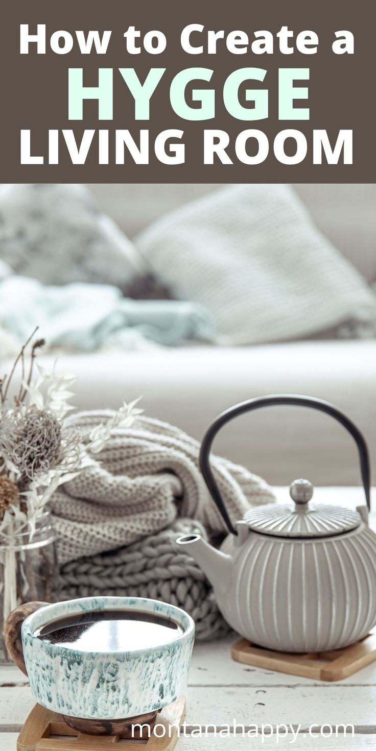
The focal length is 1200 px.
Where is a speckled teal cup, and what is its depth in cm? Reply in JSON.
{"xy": [107, 669], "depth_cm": 76.8}
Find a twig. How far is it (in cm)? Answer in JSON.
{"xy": [31, 364], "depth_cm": 92.1}
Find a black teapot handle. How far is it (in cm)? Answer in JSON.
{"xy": [265, 404], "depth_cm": 98.1}
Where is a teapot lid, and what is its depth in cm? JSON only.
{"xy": [301, 517], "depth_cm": 95.3}
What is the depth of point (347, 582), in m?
0.920
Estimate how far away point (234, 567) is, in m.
0.952
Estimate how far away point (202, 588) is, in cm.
99.5
